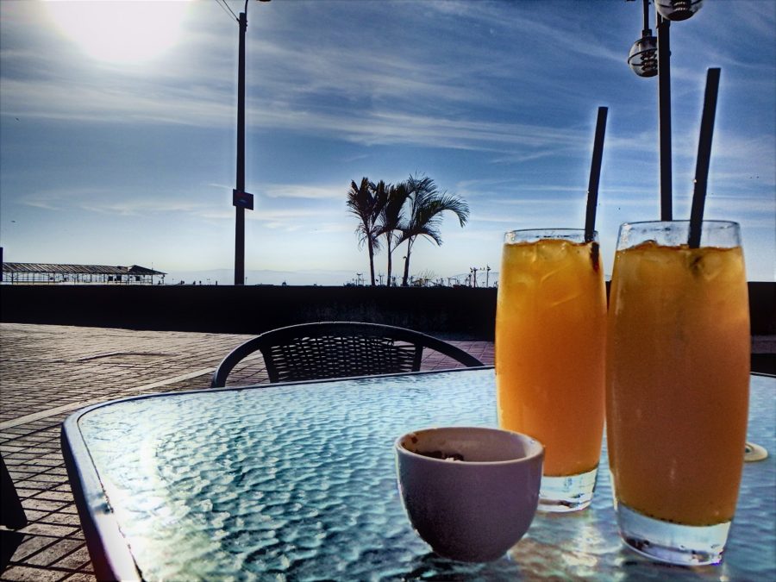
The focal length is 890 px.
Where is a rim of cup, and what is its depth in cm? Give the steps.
Position in the image: (527, 440)
Opposite edges: (394, 443), (542, 448)
Apparent size = sqrt((542 - 394)**2 + (448 - 443)**2) = 148 px
Real size ~ 6.6 cm
Distance from the camera = focal length * real size / apparent size = 890 * 6.6 / 148 = 39.7 cm
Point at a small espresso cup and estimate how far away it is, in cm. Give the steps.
Position in the image: (469, 489)
Opposite edges: (397, 468), (536, 506)
Apparent size = sqrt((536 - 397)**2 + (506 - 468)**2) = 144 px
Real size ~ 6.1 cm
Distance from the camera = focal length * real size / apparent size = 890 * 6.1 / 144 = 37.7 cm
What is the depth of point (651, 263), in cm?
40.0
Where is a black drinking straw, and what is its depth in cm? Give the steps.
Position in the image: (703, 157)
Opposite edges: (692, 247), (713, 69)
Apparent size = sqrt((713 - 692)**2 + (247 - 69)**2) = 179 px
Real size ~ 8.6 cm
Distance from the camera = focal length * real size / apparent size = 890 * 8.6 / 179 = 42.8 cm
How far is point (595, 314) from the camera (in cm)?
44.7
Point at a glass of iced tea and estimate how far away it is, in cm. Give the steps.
Position in the image: (679, 386)
Opposite edges: (676, 562), (679, 221)
Apparent size = sqrt((679 - 676)**2 + (562 - 221)**2) = 341 px
Real size ~ 14.9 cm
Distance from the camera = focal length * real size / apparent size = 890 * 14.9 / 341 = 38.9 cm
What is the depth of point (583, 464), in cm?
44.0
